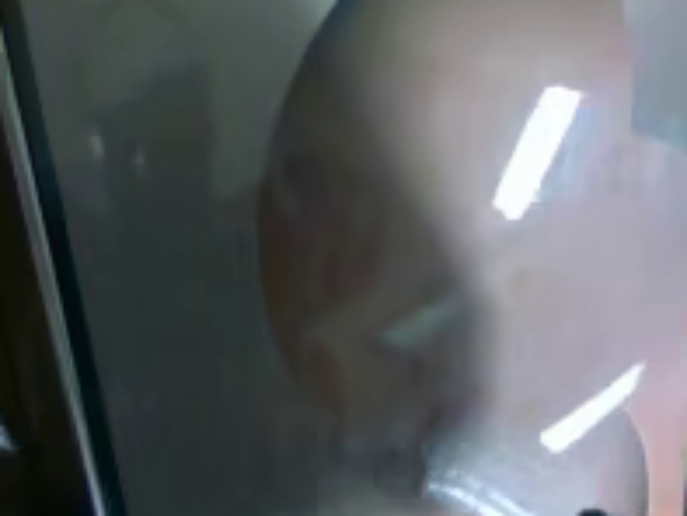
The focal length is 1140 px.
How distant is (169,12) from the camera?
0.08 metres

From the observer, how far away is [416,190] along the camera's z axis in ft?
0.33

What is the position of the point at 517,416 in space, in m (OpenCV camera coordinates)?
(0.018, 0.016, 0.120)

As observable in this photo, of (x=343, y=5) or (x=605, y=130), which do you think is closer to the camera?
(x=343, y=5)

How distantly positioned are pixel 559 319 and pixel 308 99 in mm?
44

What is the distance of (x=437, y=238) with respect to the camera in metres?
0.10

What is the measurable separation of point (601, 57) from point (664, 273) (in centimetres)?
3.1

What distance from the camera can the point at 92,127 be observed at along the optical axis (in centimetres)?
7.8

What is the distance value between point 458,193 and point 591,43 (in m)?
0.02

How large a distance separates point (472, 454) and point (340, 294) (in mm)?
28

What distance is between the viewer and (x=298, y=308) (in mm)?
96

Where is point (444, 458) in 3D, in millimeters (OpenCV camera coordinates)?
(10, 20, 115)

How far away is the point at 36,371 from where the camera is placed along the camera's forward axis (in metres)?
0.09

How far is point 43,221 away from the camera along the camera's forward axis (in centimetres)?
7.8

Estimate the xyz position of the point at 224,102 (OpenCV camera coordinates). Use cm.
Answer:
(-0.9, -1.2, 8.4)

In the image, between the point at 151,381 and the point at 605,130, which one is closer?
the point at 151,381

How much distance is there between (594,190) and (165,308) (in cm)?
5.0

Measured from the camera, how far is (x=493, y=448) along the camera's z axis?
119 mm

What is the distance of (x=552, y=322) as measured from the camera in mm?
119
